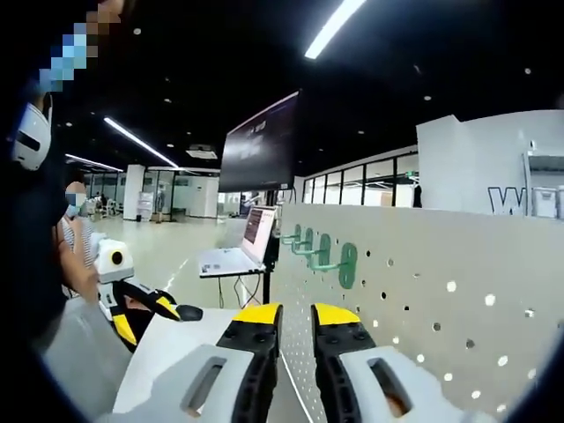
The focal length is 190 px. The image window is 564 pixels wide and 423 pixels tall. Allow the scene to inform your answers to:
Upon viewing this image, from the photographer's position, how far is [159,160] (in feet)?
15.02

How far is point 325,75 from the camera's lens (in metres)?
1.76

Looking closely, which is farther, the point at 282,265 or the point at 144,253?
the point at 144,253

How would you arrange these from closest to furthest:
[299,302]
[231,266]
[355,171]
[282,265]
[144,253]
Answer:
[299,302] < [282,265] < [231,266] < [144,253] < [355,171]

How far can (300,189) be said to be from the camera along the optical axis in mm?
5798

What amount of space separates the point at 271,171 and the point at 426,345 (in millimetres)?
606

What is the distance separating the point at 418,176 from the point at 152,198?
23.653ft

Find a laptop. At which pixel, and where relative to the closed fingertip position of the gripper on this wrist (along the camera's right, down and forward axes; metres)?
(240, 251), offset (-0.287, 0.122, 0.803)

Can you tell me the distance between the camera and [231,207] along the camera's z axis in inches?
203.69

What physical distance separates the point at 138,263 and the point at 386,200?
524.5 cm

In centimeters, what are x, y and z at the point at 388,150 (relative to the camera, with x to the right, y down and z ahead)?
(209.6, -148.6, 355.7)

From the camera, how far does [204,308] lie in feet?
1.73

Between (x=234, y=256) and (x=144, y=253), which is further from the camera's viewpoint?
(x=144, y=253)

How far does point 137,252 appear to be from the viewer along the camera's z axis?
2.88 metres

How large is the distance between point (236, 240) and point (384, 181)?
3.75m

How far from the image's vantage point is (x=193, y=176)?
493.9 cm

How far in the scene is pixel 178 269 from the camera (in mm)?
2637

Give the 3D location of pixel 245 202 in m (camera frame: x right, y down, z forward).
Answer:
(-1.309, -0.414, 4.981)
